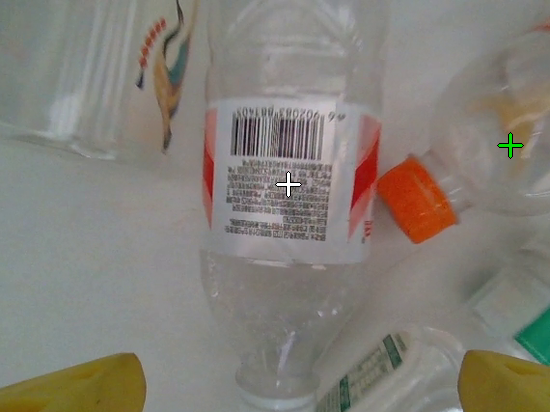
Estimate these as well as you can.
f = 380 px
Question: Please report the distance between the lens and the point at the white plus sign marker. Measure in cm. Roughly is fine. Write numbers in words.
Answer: eleven centimetres

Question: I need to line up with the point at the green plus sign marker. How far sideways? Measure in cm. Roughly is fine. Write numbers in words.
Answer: seven centimetres to the right

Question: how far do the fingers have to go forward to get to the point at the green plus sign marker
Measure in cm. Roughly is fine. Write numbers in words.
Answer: five centimetres

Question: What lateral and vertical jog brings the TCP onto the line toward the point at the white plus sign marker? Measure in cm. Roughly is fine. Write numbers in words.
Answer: zero centimetres to the left and four centimetres up

